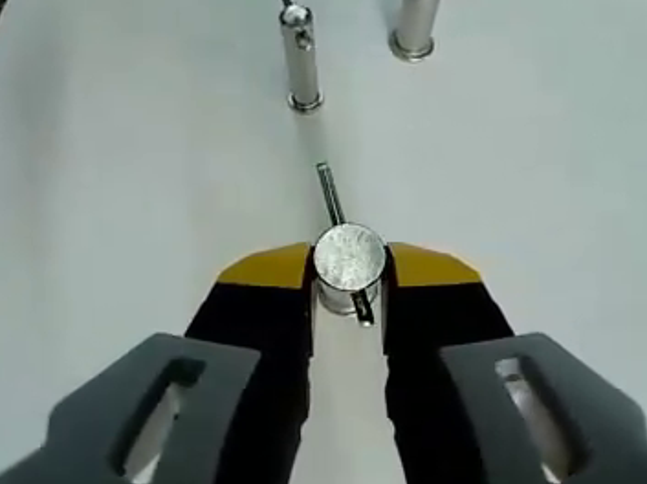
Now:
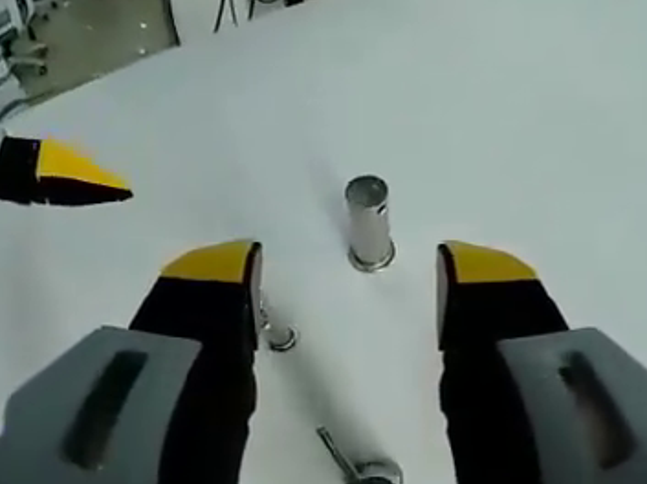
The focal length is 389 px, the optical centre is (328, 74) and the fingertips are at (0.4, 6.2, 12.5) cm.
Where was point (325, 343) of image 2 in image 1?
[345, 114]
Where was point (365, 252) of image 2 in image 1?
[407, 37]
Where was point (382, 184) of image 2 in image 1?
out of view
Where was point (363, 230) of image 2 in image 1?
[412, 10]
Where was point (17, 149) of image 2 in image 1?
out of view
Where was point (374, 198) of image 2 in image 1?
out of view
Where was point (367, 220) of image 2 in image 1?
out of view
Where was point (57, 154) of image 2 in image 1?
out of view
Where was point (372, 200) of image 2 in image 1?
out of view
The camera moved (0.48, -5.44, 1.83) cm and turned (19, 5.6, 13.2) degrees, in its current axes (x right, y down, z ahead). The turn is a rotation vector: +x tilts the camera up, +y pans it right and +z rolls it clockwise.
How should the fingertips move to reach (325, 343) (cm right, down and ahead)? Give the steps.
In image 1: (345, 114)
Lens distortion: too large to triangulate
Depth by eye ≈ 16.4 cm
Right of the camera ≈ -0.2 cm
Down from the camera ≈ 13.8 cm
Offset = (right, down, depth) - fingertips = (-0.2, 13.8, 16.4) - (0.4, 6.2, 12.5) = (-0.6, 7.6, 3.9) cm
Would closing now pinch that exact spot? no
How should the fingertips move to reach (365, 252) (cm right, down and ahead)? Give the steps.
In image 1: (407, 37)
Lens distortion: too large to triangulate
Depth by eye ≈ 18.9 cm
Right of the camera ≈ 2.0 cm
Down from the camera ≈ 9.3 cm
Offset = (right, down, depth) - fingertips = (2.0, 9.3, 18.9) - (0.4, 6.2, 12.5) = (1.6, 3.1, 6.4) cm
Would closing now pinch that exact spot? no
